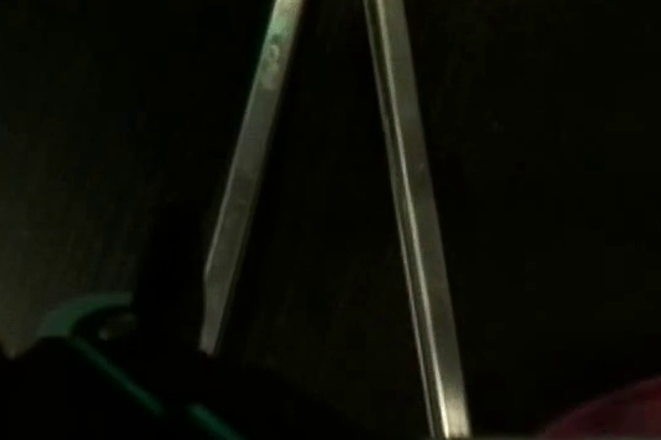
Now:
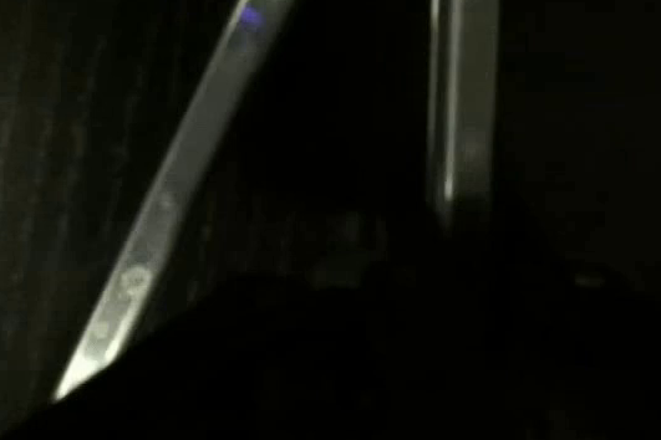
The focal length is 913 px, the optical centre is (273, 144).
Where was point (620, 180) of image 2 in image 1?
[563, 312]
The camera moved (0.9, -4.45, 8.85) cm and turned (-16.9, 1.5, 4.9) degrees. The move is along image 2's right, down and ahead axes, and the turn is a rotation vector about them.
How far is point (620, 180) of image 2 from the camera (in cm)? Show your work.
Match in image 1: (563, 312)
Lens distortion: small
With the camera's turn undone = (563, 312) rotated by (16.9, -1.5, -4.9) degrees = (537, 16)
Shift in y = 16 - 180 = -164 px
Pixels from centre = 16 - 144 = -128 px
Depth = (focal length · move down - pixels from centre · move ahead) / shift = (913 · (-4.45) - (-128) · 8.85) / (-164) = (-4062.85 - (-1132.8)) / (-164) = -2930.05 / (-164) = 17.9 cm
